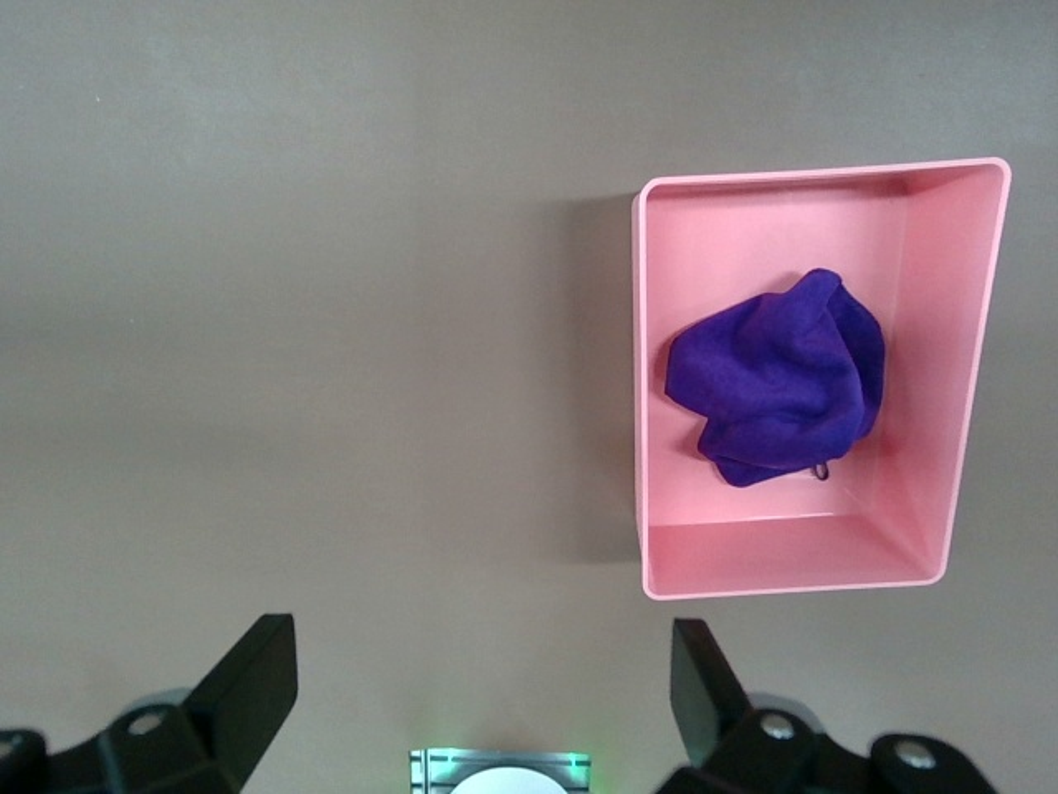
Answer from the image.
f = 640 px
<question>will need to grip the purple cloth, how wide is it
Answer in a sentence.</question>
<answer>The physical width of the purple cloth comes out to 15.5 centimetres.</answer>
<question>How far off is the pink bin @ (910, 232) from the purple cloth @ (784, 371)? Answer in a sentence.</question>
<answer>The direct distance between the purple cloth @ (784, 371) and the pink bin @ (910, 232) works out to 15.1 centimetres.</answer>
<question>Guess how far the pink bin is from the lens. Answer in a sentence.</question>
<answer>Relative to the camera, the pink bin sits at a depth of 50.8 centimetres.</answer>
